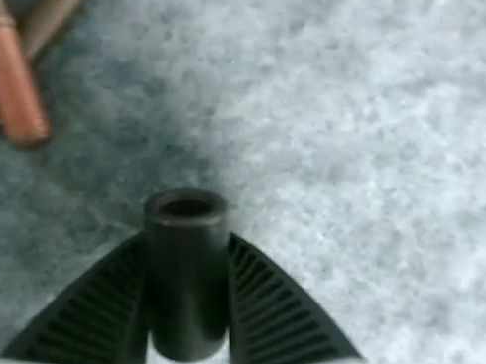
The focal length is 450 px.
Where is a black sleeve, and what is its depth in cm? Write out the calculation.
Pixel: (184, 295)
Endpoints: (186, 188), (186, 362)
Span in the image = 362 - 188 = 174 px
Physical span: about 4.0 cm
Distance from the camera = focal length * physical span / span in the image = 450 * 4.0 / 174 = 10.3 cm
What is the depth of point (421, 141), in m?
0.13
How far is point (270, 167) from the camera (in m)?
0.12
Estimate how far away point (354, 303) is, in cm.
12.8
